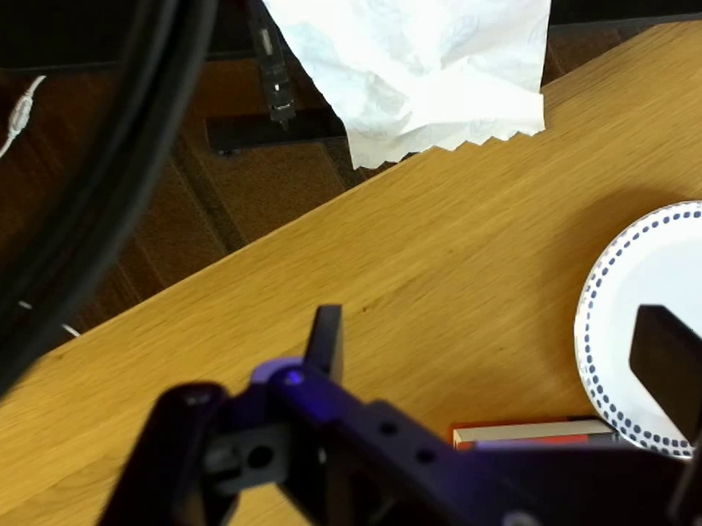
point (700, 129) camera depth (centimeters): 54
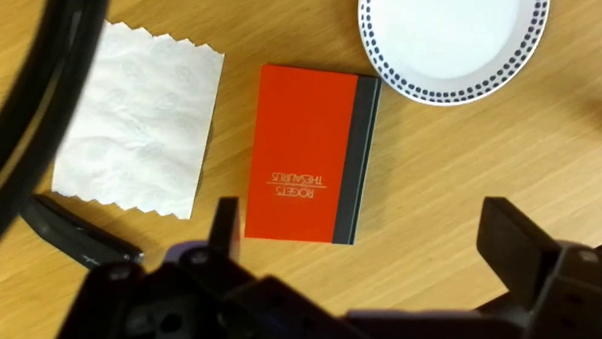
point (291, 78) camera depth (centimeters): 57
